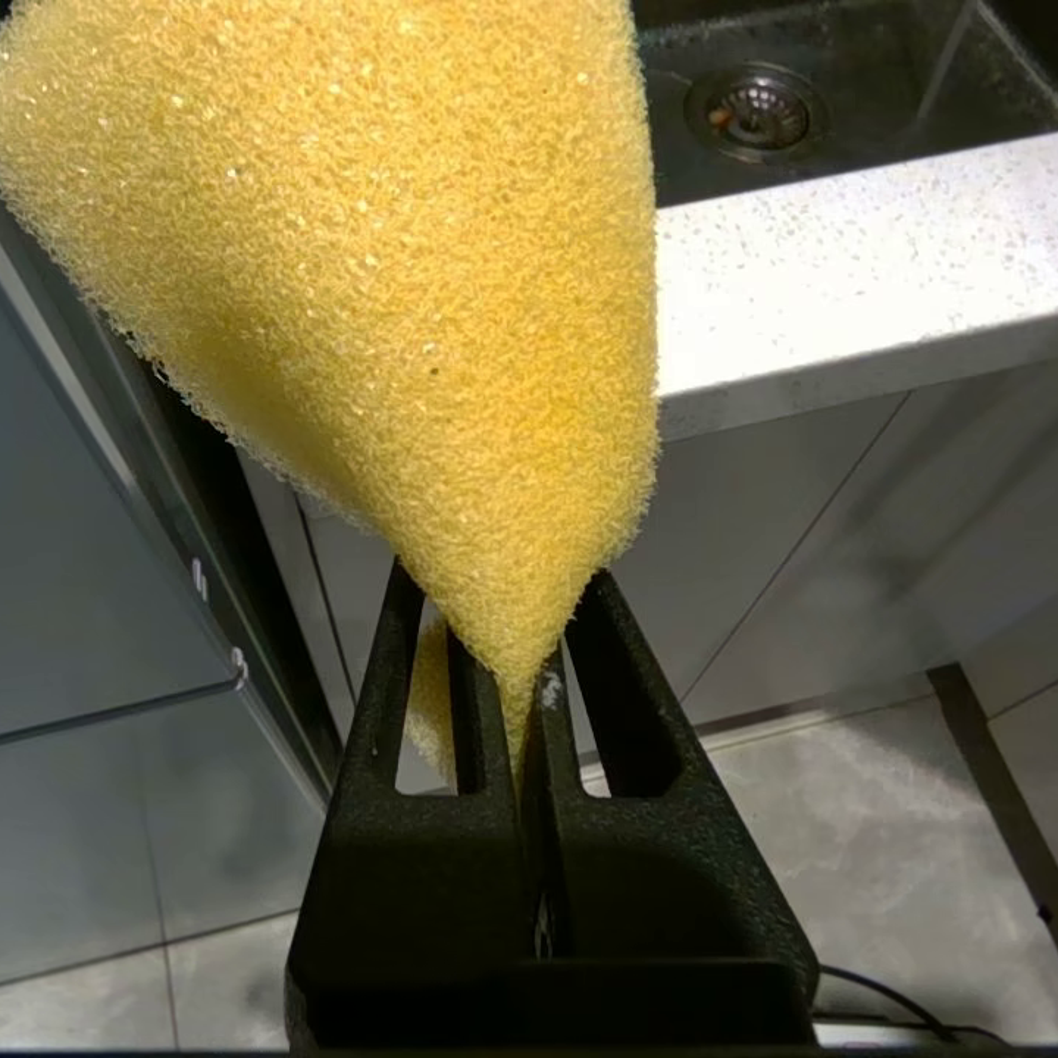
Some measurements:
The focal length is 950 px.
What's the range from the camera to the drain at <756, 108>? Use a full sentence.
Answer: The drain at <756, 108> lies at roughly 31.1in from the camera.
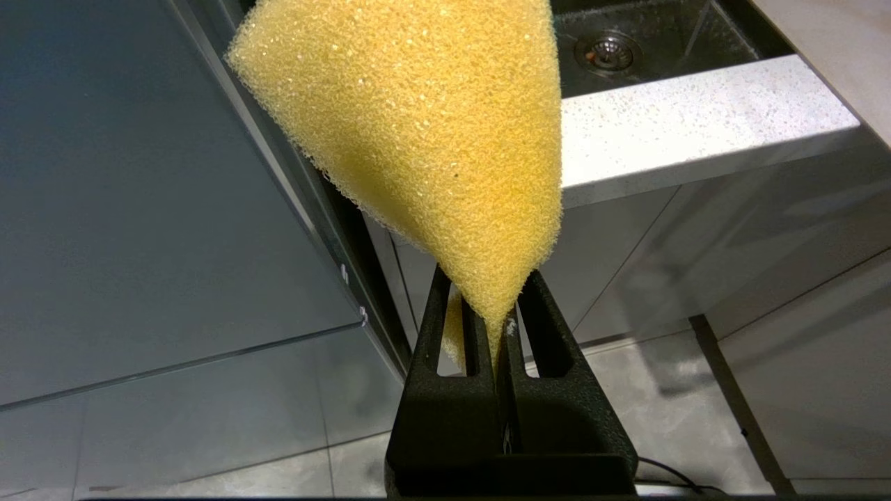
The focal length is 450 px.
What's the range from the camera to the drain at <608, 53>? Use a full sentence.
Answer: The drain at <608, 53> lies at roughly 31.2in from the camera.
